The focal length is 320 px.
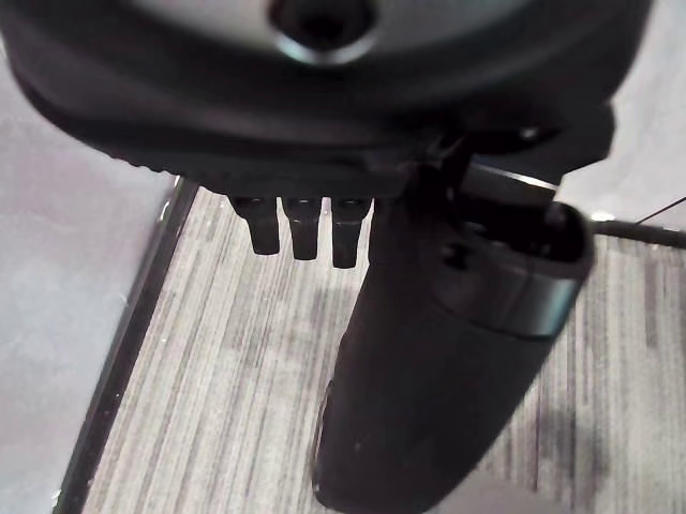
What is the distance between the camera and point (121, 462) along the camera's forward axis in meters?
0.508

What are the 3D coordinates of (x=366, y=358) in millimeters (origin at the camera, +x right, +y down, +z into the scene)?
(6, 25, 88)

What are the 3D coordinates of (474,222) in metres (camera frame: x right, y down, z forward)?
(0.025, -0.009, 0.062)

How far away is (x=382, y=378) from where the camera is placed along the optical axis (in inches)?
3.36

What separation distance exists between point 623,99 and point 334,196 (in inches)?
21.38

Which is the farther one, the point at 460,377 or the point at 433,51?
the point at 460,377

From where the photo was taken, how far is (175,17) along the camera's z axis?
0.129ft

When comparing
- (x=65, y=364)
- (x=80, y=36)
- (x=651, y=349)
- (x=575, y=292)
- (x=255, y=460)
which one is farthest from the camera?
(x=651, y=349)

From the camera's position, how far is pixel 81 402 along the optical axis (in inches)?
18.83

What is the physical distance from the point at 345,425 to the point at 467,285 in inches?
2.56

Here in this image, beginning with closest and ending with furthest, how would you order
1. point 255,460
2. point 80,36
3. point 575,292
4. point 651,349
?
point 80,36, point 575,292, point 255,460, point 651,349

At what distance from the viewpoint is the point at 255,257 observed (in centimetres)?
61.8

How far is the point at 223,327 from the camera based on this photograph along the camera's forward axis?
57.7cm

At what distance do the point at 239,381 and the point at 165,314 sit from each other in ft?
0.594

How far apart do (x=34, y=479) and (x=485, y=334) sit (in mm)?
609

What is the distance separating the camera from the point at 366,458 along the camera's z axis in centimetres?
10.4

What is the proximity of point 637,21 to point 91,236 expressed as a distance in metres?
0.559

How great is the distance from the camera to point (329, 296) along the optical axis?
23.88 inches

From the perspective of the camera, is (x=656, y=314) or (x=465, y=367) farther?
(x=656, y=314)

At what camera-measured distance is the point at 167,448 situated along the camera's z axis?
20.37 inches

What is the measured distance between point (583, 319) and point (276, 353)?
1.960ft

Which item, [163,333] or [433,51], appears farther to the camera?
[163,333]

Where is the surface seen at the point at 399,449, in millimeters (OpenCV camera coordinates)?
(17, 55, 97)
